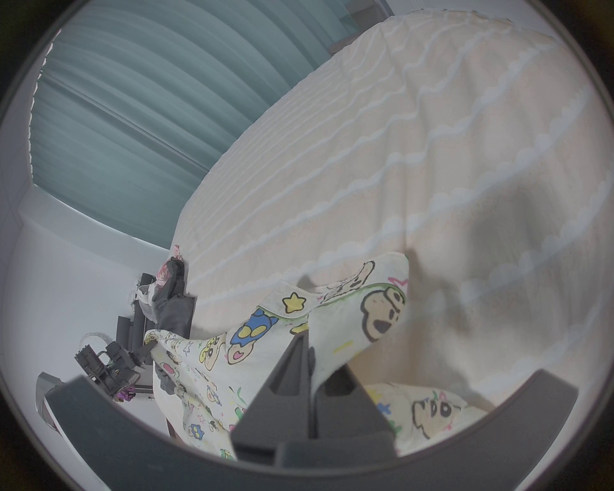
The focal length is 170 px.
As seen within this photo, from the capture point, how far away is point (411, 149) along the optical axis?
5.98 inches

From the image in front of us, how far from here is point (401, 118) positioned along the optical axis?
0.562 ft

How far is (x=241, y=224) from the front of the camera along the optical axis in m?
0.351

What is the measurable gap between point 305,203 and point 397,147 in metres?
0.144

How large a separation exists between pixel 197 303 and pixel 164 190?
166.1 centimetres

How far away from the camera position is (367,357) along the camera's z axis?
12.0cm

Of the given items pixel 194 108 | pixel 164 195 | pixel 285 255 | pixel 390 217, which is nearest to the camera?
pixel 390 217

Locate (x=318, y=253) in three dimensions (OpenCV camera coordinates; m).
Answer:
(0.014, 0.009, 0.195)

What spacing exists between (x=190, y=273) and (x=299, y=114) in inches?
24.15

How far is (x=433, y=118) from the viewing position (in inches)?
5.28

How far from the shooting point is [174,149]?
3.332 ft

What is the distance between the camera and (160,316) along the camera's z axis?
0.402 m

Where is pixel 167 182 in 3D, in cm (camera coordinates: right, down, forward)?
(-135.5, -61.8, 125.3)

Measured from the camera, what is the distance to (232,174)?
57.4 centimetres

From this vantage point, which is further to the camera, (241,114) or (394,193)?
(241,114)

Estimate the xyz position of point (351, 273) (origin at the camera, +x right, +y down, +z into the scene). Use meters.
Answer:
(0.044, 0.028, 0.160)

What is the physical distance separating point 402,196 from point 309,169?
172mm

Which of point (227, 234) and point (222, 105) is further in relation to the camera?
point (222, 105)

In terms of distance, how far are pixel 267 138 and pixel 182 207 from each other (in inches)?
65.14

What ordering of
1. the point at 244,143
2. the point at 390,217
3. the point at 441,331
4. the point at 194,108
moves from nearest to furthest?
the point at 441,331 → the point at 390,217 → the point at 244,143 → the point at 194,108

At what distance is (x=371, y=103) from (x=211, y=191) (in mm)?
735

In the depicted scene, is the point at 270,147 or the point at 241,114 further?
the point at 241,114

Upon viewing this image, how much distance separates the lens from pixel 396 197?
0.493ft
